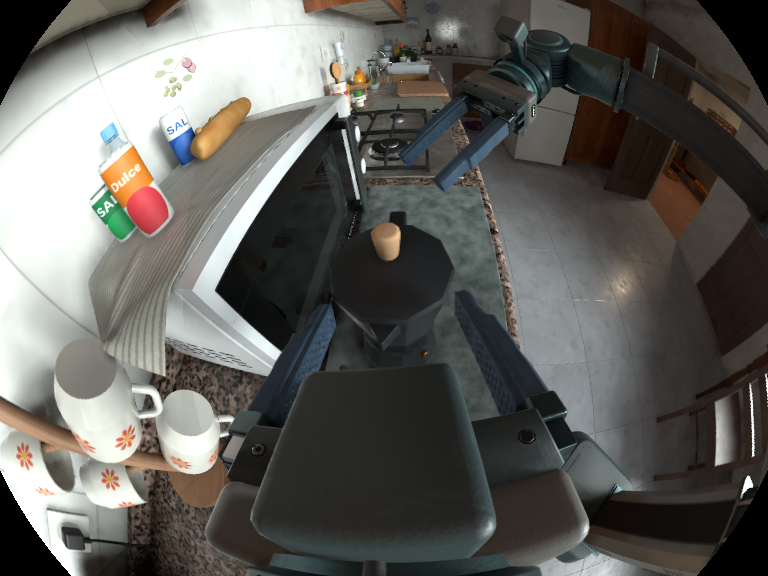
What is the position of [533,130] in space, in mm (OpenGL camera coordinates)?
(1497, 1577, -1920)

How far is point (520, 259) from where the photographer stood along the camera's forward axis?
5.027 ft

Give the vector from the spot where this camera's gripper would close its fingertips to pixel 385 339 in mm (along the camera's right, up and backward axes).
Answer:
(-5, -22, -10)

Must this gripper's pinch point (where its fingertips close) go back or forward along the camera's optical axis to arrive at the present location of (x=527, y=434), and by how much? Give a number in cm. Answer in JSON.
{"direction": "back", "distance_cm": 12.0}

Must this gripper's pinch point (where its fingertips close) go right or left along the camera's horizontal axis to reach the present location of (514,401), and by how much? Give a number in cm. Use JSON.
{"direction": "right", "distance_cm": 3.7}

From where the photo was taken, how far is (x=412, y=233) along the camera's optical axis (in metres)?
0.22

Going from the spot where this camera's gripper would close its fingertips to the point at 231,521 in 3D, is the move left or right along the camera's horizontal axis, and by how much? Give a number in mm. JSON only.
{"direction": "left", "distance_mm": 39}

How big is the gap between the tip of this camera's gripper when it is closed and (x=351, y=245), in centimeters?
8.3

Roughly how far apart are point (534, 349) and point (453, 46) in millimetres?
3498

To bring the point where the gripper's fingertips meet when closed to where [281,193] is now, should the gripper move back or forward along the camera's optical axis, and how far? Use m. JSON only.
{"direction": "forward", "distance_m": 0.066}

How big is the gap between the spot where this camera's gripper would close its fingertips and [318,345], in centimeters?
5.8

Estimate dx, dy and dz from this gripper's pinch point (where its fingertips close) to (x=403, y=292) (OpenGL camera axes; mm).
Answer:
(8, 11, -17)

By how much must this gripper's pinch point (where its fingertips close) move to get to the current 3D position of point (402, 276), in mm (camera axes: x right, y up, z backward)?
(7, 22, -21)

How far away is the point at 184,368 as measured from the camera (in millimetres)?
364

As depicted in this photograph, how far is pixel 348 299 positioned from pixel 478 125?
3.60m

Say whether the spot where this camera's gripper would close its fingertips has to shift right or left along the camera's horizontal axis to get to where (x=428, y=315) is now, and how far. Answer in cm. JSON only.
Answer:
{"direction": "right", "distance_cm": 2.8}

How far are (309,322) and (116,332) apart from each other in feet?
0.56

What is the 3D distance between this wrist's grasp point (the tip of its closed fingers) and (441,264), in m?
0.06

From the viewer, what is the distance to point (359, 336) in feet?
1.21

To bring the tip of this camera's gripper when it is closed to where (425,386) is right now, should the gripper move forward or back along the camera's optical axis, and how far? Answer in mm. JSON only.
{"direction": "back", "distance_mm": 126}
